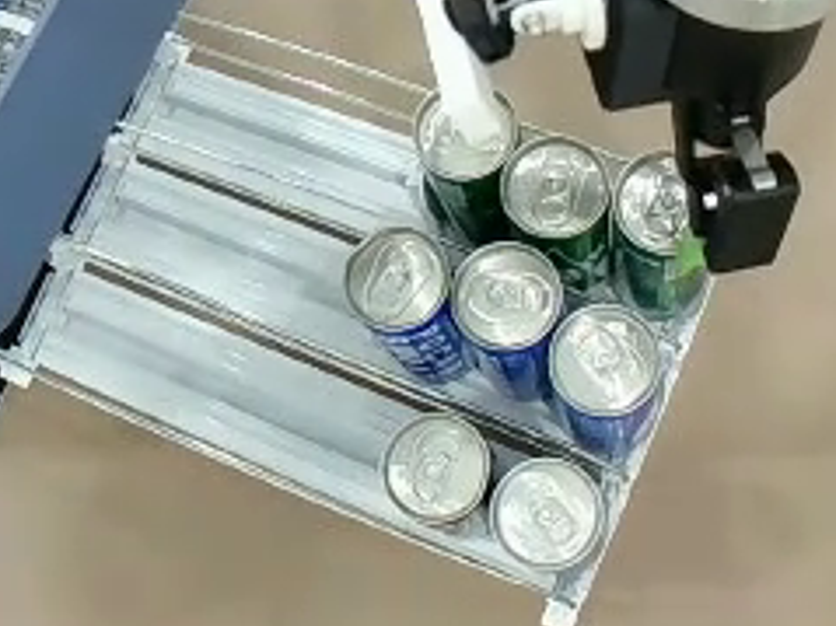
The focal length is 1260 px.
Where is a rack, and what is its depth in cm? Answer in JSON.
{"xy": [190, 313], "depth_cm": 75.4}
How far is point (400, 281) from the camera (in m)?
0.585
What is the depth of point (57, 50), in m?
0.462
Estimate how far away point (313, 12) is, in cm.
78.7
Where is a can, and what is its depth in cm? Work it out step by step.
Pixel: (508, 295)
Edges: (453, 306), (552, 329)
Apparent size = √((552 - 453)² + (329 - 306)²) = 102 px
True size ≈ 4.6 cm
Distance = focal length · true size / apparent size = 1260 · 4.6 / 102 = 56.8 cm
